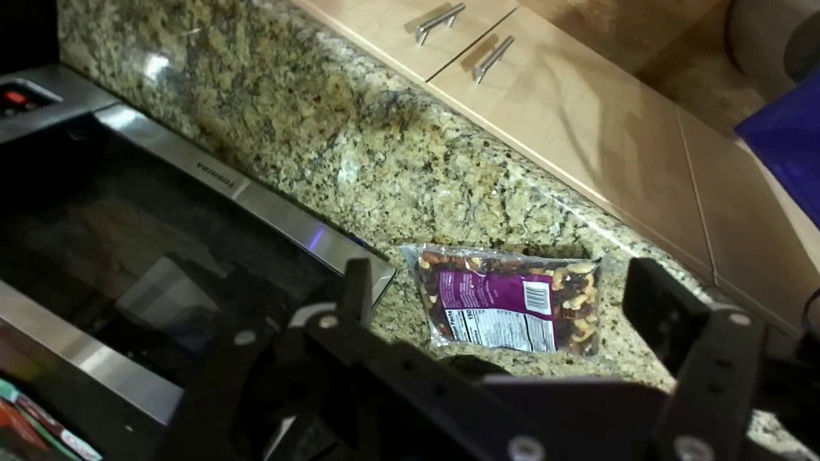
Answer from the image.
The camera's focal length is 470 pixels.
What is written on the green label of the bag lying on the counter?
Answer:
The label on that bag is purple and white rather than green, and most of its text is too small to read.
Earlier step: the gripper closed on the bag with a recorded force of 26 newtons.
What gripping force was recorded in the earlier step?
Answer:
26 newtons
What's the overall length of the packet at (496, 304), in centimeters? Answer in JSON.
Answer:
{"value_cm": 18.7}
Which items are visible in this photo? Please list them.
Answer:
A bag of nuts, a Toshiba appliance with a dark glass front, a speckled stone counter, light wood cabinets with metal handles, a blue object and a black gripper are visible.
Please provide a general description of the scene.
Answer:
The photo shows a kitchen counter with a speckled stone surface, viewed at a tilt from above with a black gripper in the foreground. A clear bag of mixed nuts lies on the counter near a metal-trimmed appliance with a dark glass front. Light wood cabinets with metal handles are visible beyond the edge of the counter.
